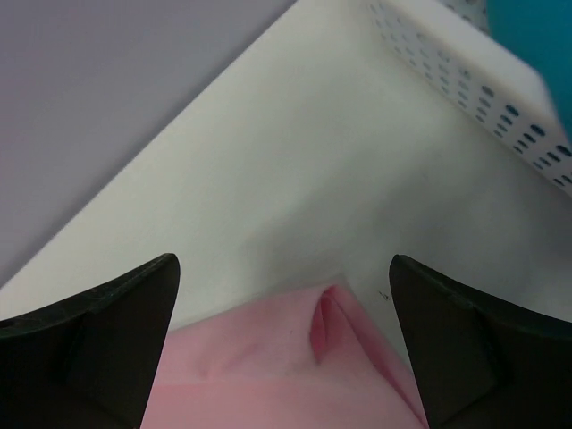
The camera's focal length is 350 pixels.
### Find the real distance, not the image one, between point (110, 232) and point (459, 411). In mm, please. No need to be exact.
The distance separating point (110, 232) and point (459, 411) is roughly 225 millimetres.

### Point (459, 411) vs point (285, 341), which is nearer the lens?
Of point (459, 411) and point (285, 341), the one in front from the camera's view is point (459, 411).

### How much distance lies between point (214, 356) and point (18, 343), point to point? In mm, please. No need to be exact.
Between point (214, 356) and point (18, 343), the distance is 156 millimetres.

